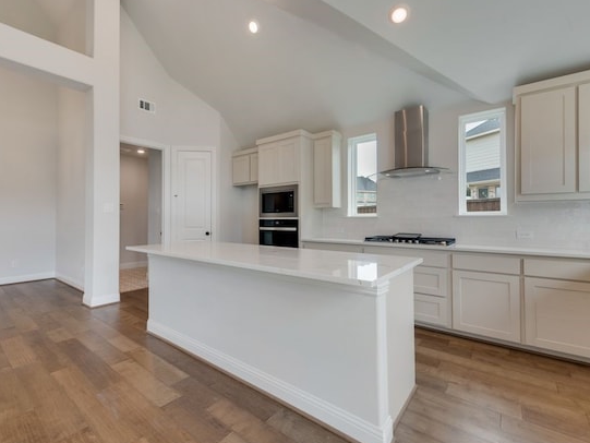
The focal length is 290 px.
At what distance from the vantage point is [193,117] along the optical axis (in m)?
5.10

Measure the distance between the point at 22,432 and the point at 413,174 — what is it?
3903 mm

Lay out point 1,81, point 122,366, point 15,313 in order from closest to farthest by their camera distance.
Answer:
point 122,366 → point 15,313 → point 1,81

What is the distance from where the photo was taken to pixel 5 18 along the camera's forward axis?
14.7 feet

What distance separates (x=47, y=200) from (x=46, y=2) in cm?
325

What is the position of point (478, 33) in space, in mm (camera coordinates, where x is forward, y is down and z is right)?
(2400, -1473, 1422)

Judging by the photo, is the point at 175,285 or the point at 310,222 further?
the point at 310,222

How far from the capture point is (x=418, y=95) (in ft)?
11.5

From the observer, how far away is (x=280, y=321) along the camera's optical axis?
6.07ft

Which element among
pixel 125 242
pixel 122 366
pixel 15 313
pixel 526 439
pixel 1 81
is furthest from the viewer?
pixel 125 242

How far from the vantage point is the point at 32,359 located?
2232mm

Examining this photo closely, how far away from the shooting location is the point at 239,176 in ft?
17.4

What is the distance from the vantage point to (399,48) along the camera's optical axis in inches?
94.2

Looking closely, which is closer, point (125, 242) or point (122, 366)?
point (122, 366)

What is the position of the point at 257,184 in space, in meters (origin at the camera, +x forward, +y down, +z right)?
(5.00, -0.62, -0.66)

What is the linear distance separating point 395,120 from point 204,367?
3393 millimetres

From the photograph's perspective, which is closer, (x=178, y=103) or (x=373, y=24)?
(x=373, y=24)

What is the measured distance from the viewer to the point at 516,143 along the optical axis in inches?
113

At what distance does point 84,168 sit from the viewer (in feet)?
13.7

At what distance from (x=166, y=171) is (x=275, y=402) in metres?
4.16

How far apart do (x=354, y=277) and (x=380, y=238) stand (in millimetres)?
2328

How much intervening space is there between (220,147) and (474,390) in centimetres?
476

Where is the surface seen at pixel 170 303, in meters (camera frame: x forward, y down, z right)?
(2.62, 0.76, -1.15)
